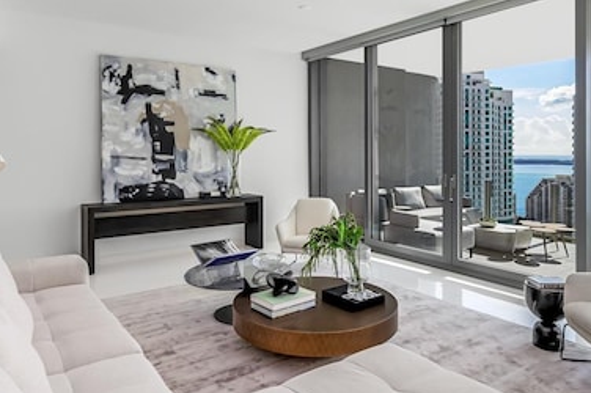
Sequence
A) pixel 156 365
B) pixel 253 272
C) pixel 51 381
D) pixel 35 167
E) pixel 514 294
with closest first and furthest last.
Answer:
pixel 51 381 < pixel 156 365 < pixel 253 272 < pixel 514 294 < pixel 35 167

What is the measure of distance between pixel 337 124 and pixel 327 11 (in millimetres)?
2080

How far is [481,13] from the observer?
4397mm

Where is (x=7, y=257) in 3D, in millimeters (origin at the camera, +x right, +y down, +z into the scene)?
(-2931, 597, 4891)

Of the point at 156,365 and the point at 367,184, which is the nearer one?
the point at 156,365

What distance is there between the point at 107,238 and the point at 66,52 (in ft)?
6.78

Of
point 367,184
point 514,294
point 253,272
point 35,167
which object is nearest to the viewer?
point 253,272

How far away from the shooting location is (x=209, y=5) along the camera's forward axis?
4.50m

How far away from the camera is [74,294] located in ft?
9.49

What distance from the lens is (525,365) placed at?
2.82 meters

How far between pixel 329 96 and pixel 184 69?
2.10 metres

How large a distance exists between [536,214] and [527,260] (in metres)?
0.44

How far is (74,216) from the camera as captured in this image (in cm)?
519

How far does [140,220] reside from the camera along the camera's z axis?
17.3 feet

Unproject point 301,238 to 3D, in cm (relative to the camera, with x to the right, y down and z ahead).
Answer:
(6, 42, 502)

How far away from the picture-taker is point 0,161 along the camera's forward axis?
95.0 inches

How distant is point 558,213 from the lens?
162 inches

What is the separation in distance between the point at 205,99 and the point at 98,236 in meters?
2.04

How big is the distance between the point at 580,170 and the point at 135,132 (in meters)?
4.50

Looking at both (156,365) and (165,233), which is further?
(165,233)

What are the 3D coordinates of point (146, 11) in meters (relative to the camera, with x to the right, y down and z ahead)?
(-1.53, -1.91, 4.72)

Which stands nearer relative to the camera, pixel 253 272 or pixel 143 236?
pixel 253 272

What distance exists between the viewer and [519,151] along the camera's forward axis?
443 centimetres
